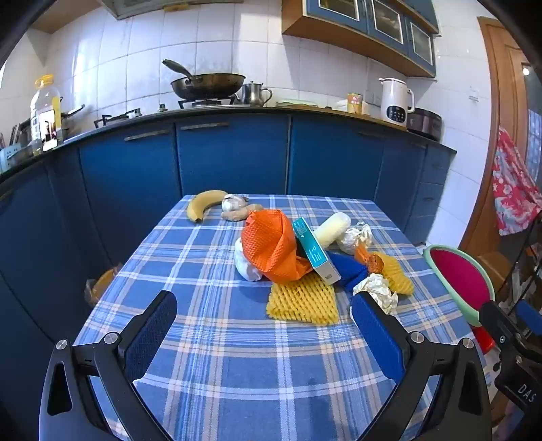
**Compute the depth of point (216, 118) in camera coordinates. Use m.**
0.575 metres

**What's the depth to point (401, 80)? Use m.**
0.730 metres

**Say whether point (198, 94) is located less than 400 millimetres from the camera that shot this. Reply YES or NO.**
NO

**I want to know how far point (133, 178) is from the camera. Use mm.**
585 millimetres

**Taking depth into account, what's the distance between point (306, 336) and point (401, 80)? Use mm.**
1271 millimetres

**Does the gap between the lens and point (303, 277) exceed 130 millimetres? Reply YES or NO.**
YES

